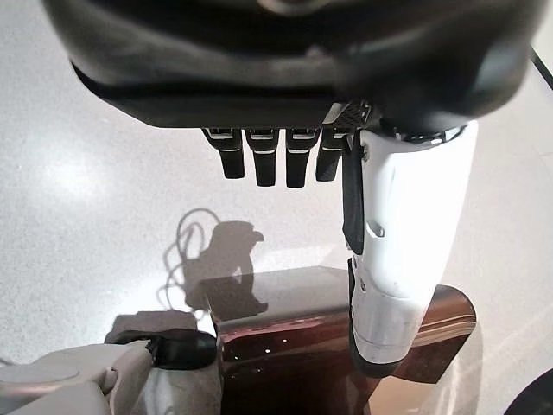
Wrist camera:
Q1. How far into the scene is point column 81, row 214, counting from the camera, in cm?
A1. ~50.5 cm

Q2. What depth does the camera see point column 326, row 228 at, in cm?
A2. ~63.9 cm

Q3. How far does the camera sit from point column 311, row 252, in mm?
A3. ~611 mm

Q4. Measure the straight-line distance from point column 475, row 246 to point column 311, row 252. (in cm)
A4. ~50.1 cm

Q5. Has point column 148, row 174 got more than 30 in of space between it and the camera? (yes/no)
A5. no

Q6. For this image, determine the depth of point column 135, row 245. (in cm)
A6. ~51.4 cm

